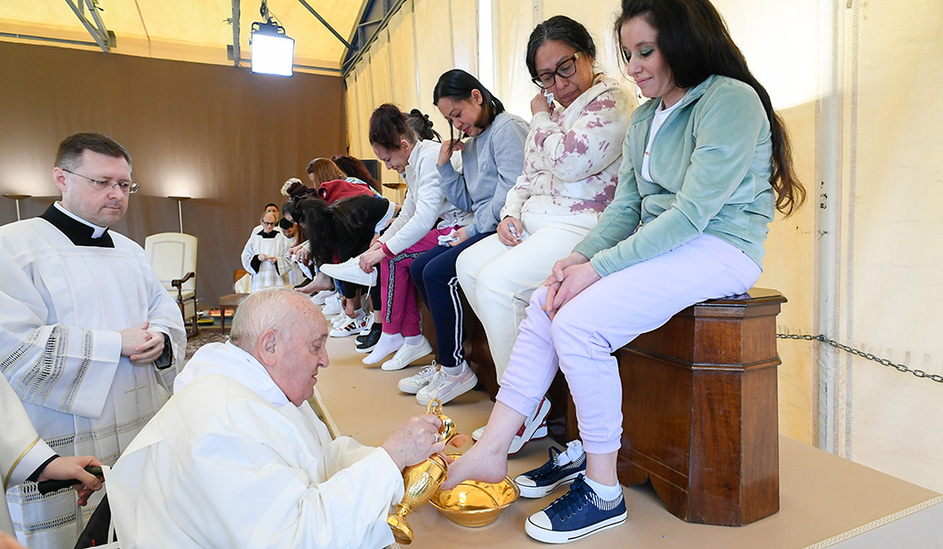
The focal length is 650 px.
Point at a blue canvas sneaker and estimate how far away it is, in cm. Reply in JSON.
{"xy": [575, 515], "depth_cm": 137.1}
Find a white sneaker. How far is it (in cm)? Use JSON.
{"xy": [447, 386], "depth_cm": 212.0}
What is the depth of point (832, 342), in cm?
198.3
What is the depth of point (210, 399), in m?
1.128
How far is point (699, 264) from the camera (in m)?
1.416
